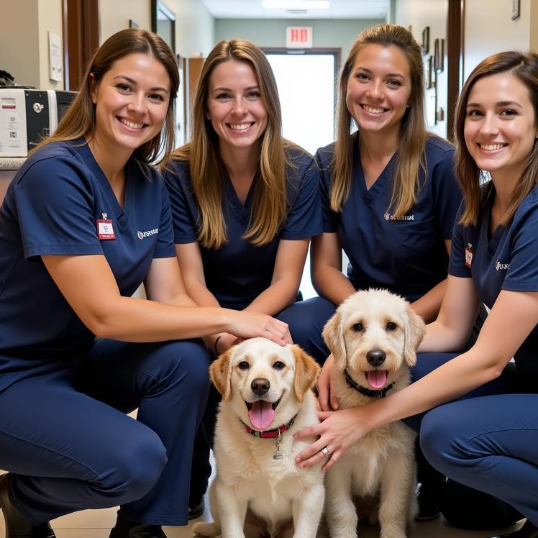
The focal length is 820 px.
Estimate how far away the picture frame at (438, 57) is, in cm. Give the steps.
Opposite edges: (439, 38), (438, 72)
Physical size ≈ 26.9 cm
Size in the image = sqrt((439 - 438)^2 + (72 - 38)^2) = 34 px
Distance = focal length * physical size / size in the image = 820 * 26.9 / 34 = 648.8 cm
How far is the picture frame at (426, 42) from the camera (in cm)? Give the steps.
Opposite edges: (426, 26), (425, 55)
Physical size ≈ 26.1 cm
Size in the image = sqrt((426 - 425)^2 + (55 - 26)^2) = 29 px
Distance = focal length * physical size / size in the image = 820 * 26.1 / 29 = 738.0 cm
